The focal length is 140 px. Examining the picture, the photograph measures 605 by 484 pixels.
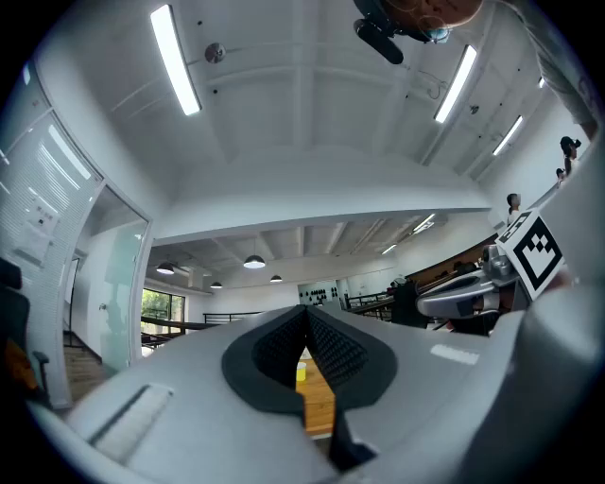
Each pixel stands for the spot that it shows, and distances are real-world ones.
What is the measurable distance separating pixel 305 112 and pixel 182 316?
27.730 ft

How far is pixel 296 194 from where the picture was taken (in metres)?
1.96

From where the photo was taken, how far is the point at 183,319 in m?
4.84

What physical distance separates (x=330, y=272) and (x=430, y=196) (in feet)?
17.64

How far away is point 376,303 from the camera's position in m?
1.40

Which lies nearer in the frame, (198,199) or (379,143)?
(198,199)

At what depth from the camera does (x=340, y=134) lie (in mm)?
2258

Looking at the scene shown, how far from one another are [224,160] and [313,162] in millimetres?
1597

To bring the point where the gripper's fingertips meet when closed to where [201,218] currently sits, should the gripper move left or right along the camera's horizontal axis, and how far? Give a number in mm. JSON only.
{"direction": "left", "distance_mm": 1466}

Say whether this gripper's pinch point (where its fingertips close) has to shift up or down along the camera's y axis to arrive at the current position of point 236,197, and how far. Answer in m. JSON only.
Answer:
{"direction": "up", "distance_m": 0.641}

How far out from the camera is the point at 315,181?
2078 mm

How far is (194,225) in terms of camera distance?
1.72 metres

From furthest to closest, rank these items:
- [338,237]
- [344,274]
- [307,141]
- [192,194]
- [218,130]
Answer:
[344,274]
[338,237]
[307,141]
[192,194]
[218,130]

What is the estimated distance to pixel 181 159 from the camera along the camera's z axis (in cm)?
194.3

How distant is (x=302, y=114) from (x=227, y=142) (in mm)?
1339

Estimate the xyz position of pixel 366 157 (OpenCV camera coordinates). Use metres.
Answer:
(1.220, -1.566, 2.451)

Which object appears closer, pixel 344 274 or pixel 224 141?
pixel 224 141

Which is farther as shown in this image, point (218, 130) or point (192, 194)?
point (192, 194)

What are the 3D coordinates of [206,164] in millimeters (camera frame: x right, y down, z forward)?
(-1850, -1370, 2219)

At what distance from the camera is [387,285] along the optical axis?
6.72 m

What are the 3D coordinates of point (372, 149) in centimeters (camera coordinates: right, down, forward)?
(142.8, -181.3, 251.5)

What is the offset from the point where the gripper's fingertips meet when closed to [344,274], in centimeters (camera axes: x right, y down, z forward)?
(197.5, 179.7, 659.2)

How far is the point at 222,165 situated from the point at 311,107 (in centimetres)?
183.1

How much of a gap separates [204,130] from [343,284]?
24.511 ft

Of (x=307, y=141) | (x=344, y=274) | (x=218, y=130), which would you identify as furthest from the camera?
(x=344, y=274)

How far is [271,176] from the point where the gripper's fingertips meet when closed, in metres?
2.31

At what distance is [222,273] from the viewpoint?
6436mm
